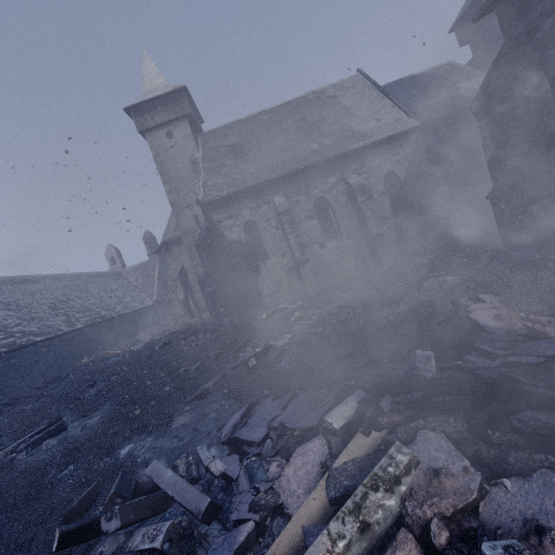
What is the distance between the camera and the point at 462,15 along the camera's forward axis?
20594mm

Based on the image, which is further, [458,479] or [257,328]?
[257,328]

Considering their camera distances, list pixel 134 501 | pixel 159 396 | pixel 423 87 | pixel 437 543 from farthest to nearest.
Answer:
pixel 423 87
pixel 159 396
pixel 134 501
pixel 437 543

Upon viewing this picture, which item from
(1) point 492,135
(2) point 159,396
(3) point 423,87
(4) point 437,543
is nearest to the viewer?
(4) point 437,543

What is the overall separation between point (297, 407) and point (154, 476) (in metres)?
2.03

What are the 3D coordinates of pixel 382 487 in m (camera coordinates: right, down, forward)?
(0.77, 1.54, 2.03)

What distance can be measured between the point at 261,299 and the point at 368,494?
14.6 metres

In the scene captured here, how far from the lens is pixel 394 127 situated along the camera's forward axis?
16.0 m

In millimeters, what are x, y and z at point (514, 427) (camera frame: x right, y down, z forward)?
(1630, 1034, 1907)

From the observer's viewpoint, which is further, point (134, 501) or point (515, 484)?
point (134, 501)

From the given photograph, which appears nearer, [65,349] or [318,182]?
[318,182]

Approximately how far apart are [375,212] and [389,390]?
14.8 meters

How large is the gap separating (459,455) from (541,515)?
480 mm

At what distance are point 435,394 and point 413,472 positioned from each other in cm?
97

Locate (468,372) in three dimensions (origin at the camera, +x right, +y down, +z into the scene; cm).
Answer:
(187, 93, 271)

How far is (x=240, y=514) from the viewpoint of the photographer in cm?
277

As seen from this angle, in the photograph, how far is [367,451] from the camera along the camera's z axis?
2.51 meters

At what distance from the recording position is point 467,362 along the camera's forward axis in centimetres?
299

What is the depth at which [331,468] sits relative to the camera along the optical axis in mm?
2473

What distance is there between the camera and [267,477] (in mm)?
3207

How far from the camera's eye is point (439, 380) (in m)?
2.77

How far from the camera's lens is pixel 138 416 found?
5.70m

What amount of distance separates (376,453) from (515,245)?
948 cm
